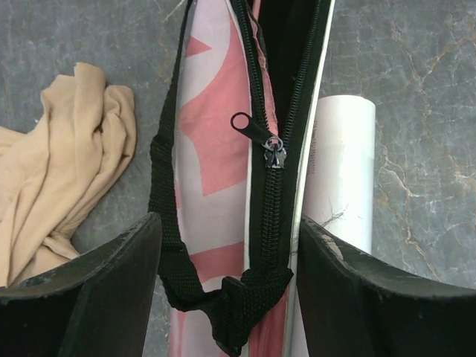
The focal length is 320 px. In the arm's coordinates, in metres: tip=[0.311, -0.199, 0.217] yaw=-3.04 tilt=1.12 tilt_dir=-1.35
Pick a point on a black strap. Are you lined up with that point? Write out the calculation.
Black strap: at (236, 305)
Where the gripper would land, going straight down: (228, 221)
Offset right in the image ≈ 0.009 m
Offset up in the image ≈ -0.035 m
Image right, in the arm's axes = (cos(yaw), sin(yaw)) = (cos(-3.04), sin(-3.04)) = (-0.995, -0.101)
Image up, in the arm's axes = (-sin(yaw), cos(yaw)) = (0.101, -0.995)
Move = offset right × image right + offset up × image up = 0.009 × (-0.995, -0.101) + (-0.035) × (0.101, -0.995) = (-0.012, 0.034) m
Goal = tip + move = (0.311, -0.199) + (-0.012, 0.034) = (0.299, -0.165) m
Length of the move = √((-0.012)² + 0.034²) = 0.036 m
Lined up (within 0.02 m)? 0.036 ≥ 0.02, so no
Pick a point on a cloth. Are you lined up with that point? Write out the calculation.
Cloth: at (34, 178)
Where the gripper would land, going straight down: (228, 221)
Offset right in the image ≈ -0.260 m
Offset up in the image ≈ 0.069 m
Image right, in the arm's axes = (cos(yaw), sin(yaw)) = (cos(-3.04), sin(-3.04)) = (-0.995, -0.101)
Image up, in the arm's axes = (-sin(yaw), cos(yaw)) = (0.101, -0.995)
Move = offset right × image right + offset up × image up = -0.260 × (-0.995, -0.101) + 0.069 × (0.101, -0.995) = (0.266, -0.042) m
Goal = tip + move = (0.311, -0.199) + (0.266, -0.042) = (0.577, -0.241) m
Length of the move = √(0.266² + (-0.042)²) = 0.269 m
Lined up (within 0.02 m)? 0.269 ≥ 0.02, so no
